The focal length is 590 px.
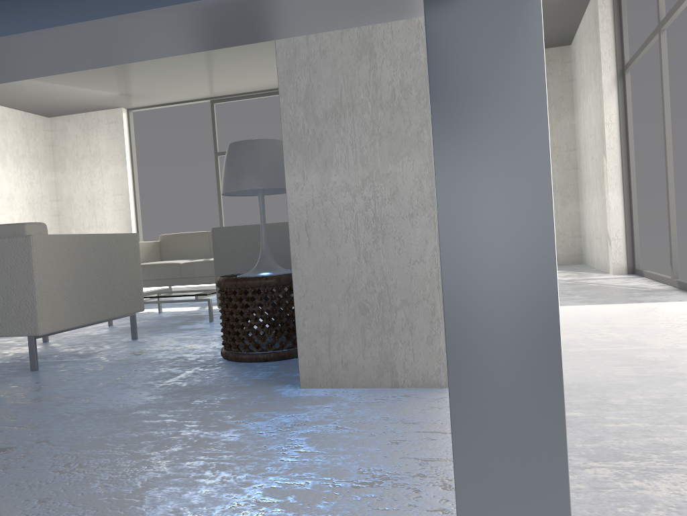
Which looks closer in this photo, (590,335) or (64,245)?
(590,335)

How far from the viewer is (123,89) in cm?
731

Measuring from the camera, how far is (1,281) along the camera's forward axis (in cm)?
261

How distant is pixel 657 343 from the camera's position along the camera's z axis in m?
2.27

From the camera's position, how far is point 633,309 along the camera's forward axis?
3.16m

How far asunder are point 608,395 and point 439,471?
698 millimetres

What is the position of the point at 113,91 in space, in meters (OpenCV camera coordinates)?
(-2.86, -2.07, 7.41)

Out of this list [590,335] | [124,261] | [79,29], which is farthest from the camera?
[124,261]

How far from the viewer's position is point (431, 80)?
54cm

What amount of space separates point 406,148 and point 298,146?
1.16 ft

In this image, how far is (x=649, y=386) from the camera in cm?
170

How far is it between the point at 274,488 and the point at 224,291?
4.72ft

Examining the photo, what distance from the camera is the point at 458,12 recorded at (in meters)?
0.54

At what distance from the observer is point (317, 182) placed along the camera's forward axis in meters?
1.91

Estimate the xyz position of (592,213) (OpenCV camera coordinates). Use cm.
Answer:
(253, -45, 604)

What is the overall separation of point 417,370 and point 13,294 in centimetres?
183

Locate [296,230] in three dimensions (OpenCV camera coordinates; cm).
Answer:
(-15, -9, 194)

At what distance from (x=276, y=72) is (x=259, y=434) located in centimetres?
616

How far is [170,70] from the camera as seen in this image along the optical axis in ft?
21.9

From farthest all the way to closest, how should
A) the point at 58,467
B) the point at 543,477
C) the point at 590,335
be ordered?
the point at 590,335, the point at 58,467, the point at 543,477

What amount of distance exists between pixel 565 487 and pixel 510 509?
0.05 m

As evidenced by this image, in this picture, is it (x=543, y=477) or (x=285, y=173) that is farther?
(x=285, y=173)

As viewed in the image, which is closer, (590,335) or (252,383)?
(252,383)
